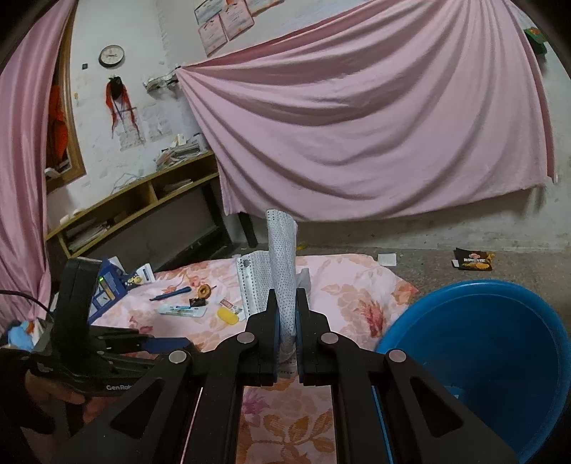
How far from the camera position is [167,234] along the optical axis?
52.01 inches

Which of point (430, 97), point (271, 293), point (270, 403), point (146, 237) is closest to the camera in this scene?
point (271, 293)

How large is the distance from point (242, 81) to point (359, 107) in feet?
2.01

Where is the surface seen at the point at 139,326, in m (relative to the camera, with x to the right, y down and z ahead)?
(-0.210, 0.129, 0.250)

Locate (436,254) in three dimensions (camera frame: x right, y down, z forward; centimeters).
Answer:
(75.7, 7.9, 89.4)

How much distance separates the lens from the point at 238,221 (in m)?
1.55

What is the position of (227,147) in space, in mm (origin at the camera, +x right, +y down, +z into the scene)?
(-304, -496, 1103)

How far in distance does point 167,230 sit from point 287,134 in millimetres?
976

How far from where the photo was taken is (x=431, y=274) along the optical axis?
802 mm

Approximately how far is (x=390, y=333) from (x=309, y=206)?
88.4cm

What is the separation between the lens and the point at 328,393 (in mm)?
142

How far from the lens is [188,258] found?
1419 millimetres

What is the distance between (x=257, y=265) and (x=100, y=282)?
384 mm

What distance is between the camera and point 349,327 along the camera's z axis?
0.661 feet

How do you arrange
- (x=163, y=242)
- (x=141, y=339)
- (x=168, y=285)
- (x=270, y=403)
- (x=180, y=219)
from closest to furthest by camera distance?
1. (x=270, y=403)
2. (x=141, y=339)
3. (x=168, y=285)
4. (x=163, y=242)
5. (x=180, y=219)

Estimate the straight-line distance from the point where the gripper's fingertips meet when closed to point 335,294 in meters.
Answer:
0.12

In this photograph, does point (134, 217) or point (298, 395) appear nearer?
point (298, 395)

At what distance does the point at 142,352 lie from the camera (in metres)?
0.20

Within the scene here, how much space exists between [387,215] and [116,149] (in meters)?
1.53

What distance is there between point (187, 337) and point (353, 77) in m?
1.00

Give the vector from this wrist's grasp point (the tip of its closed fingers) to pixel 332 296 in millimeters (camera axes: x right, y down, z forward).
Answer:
(53, 27, 103)

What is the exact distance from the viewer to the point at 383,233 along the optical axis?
104.3 cm

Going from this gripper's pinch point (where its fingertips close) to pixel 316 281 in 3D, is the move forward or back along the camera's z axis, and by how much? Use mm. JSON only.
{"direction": "forward", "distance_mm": 134}

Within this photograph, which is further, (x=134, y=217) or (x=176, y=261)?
(x=176, y=261)

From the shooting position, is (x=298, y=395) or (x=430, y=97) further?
(x=430, y=97)

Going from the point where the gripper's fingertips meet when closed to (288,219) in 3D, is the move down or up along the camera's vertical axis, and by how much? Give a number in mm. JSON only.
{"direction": "up", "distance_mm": 47}

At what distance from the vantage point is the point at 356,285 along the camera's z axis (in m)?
0.25
